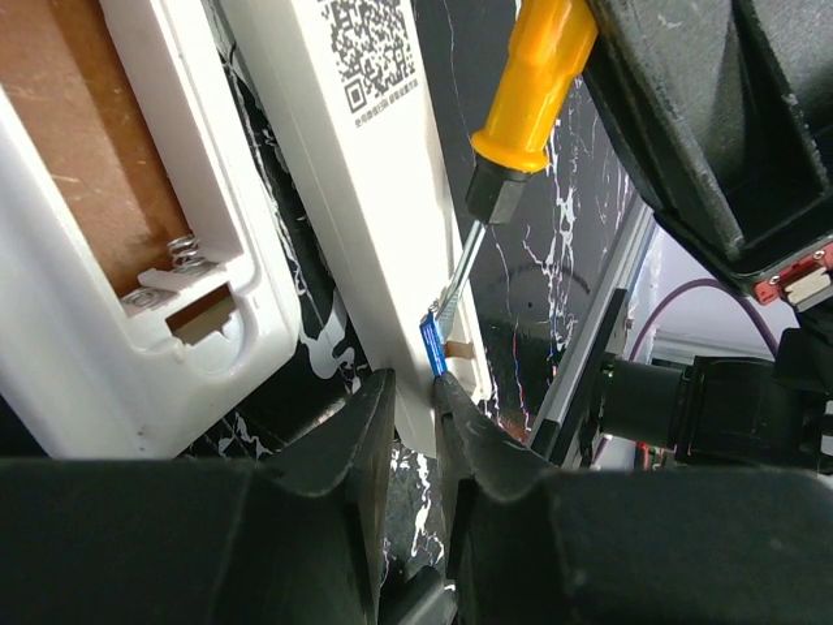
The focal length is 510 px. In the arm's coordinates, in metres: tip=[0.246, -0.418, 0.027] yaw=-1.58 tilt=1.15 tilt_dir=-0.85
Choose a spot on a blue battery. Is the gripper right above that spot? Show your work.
Blue battery: at (431, 347)
Spot straight below the gripper: (411, 383)
Offset right in the image: about -0.004 m
Offset up in the image: about 0.013 m
Image right, in the arm's axes = (cos(yaw), sin(yaw)) = (cos(-1.58), sin(-1.58)) = (-0.009, -1.000)
Image up, in the arm's axes = (-sin(yaw), cos(yaw)) = (1.000, -0.009)
Move = offset right * image right + offset up * image up = -0.004 * (-0.009, -1.000) + 0.013 * (1.000, -0.009) = (0.013, 0.004) m
Target = tip + move = (0.246, -0.418) + (0.013, 0.004) = (0.259, -0.414) m
Length of the move = sqrt(0.013^2 + 0.004^2) = 0.014 m
Lined up (within 0.02 m)? 0.014 < 0.02, so yes
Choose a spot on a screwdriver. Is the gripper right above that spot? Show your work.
Screwdriver: at (532, 78)
Spot straight below the gripper: (411, 383)
Offset right in the image: about -0.011 m (as if seen from straight overhead; perspective puts the point's pixel right of the landing spot)
Offset up in the image: about 0.078 m
Image right, in the arm's axes = (cos(yaw), sin(yaw)) = (cos(-1.58), sin(-1.58)) = (-0.009, -1.000)
Image up, in the arm's axes = (-sin(yaw), cos(yaw)) = (1.000, -0.009)
Move = offset right * image right + offset up * image up = -0.011 * (-0.009, -1.000) + 0.078 * (1.000, -0.009) = (0.078, 0.010) m
Target = tip + move = (0.246, -0.418) + (0.078, 0.010) = (0.324, -0.408) m
Length of the move = sqrt(0.078^2 + 0.010^2) = 0.079 m
Lined up (within 0.02 m)? 0.079 >= 0.02, so no
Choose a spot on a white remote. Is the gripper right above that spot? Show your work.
White remote: at (352, 158)
Spot straight below the gripper: (411, 383)
Offset right in the image: about -0.037 m
Offset up in the image: about 0.061 m
Image right, in the arm's axes = (cos(yaw), sin(yaw)) = (cos(-1.58), sin(-1.58)) = (-0.009, -1.000)
Image up, in the arm's axes = (-sin(yaw), cos(yaw)) = (1.000, -0.009)
Move = offset right * image right + offset up * image up = -0.037 * (-0.009, -1.000) + 0.061 * (1.000, -0.009) = (0.061, 0.036) m
Target = tip + move = (0.246, -0.418) + (0.061, 0.036) = (0.307, -0.382) m
Length of the move = sqrt(0.061^2 + 0.036^2) = 0.071 m
Lined up (within 0.02 m)? 0.071 >= 0.02, so no
